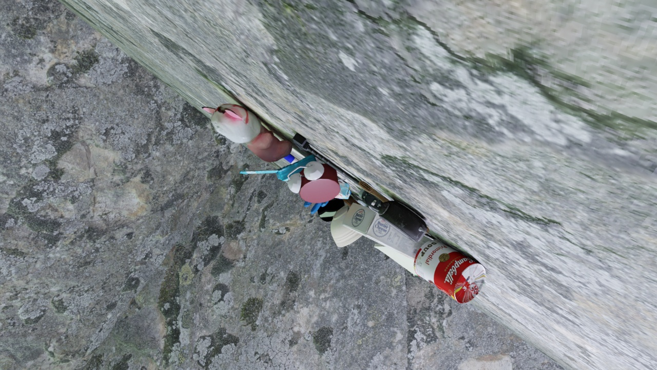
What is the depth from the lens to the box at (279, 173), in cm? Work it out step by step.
Edge pixels: (241, 174), (315, 157)
Physical span parallel to the image plane: about 18.7 cm
Span in the image = sqrt((315 - 241)^2 + (174 - 157)^2) = 76 px
Focal length: about 470 px
Distance from the camera = focal length * physical span / span in the image = 470 * 18.7 / 76 = 115.6 cm
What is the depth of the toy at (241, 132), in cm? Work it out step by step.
Edge pixels: (203, 106), (283, 157)
Physical span parallel to the image plane: about 23.0 cm
Span in the image = sqrt((283 - 203)^2 + (157 - 106)^2) = 95 px
Distance from the camera = focal length * physical span / span in the image = 470 * 23.0 / 95 = 113.8 cm
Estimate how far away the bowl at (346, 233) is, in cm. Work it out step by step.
Edge pixels: (345, 204), (345, 246)
Physical span parallel to the image plane: about 12.3 cm
Span in the image = 246 - 204 = 42 px
Distance from the camera = focal length * physical span / span in the image = 470 * 12.3 / 42 = 137.6 cm
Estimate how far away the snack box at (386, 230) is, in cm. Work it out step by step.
Edge pixels: (345, 212), (419, 248)
Physical span parallel to the image plane: about 17.9 cm
Span in the image = sqrt((419 - 345)^2 + (248 - 212)^2) = 82 px
Distance from the camera = focal length * physical span / span in the image = 470 * 17.9 / 82 = 102.6 cm
